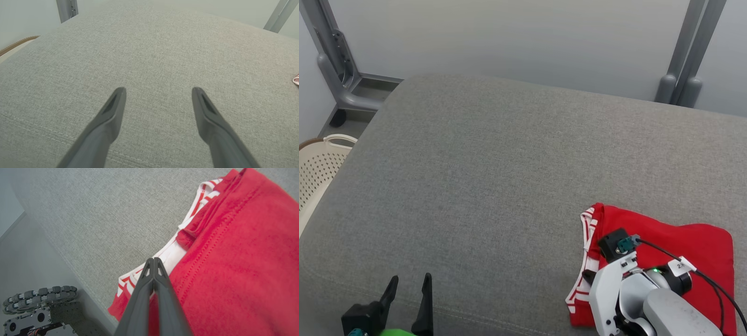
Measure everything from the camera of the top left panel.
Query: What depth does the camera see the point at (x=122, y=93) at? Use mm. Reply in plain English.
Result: 97 mm or so.
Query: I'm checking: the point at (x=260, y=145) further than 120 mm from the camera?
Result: Yes
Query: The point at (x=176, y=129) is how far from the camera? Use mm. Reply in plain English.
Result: Somewhere near 190 mm.
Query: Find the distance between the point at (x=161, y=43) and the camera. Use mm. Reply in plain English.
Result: 293 mm.
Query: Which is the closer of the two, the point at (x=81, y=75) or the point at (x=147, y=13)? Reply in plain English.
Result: The point at (x=81, y=75) is the nearer one.
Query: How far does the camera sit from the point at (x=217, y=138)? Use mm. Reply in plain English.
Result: Somewhere near 70 mm.
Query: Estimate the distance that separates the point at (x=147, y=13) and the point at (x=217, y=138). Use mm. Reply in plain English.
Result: approx 376 mm
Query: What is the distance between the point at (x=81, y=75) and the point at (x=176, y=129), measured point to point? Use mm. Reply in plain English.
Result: Estimated: 141 mm.
